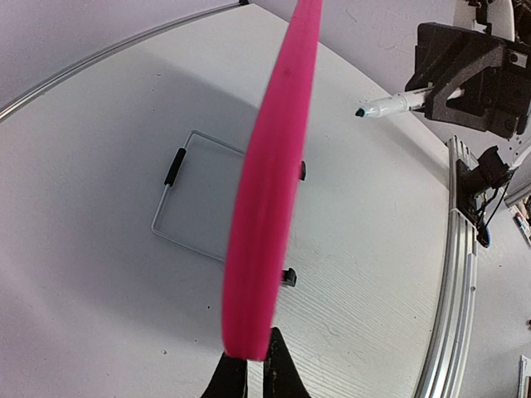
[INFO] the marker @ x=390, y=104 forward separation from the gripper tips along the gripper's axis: 0.065 m
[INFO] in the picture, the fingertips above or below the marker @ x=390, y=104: below
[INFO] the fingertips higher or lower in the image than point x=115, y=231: lower
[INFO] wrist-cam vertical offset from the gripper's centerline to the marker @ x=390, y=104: up 0.074 m
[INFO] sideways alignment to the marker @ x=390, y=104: right 0.062 m
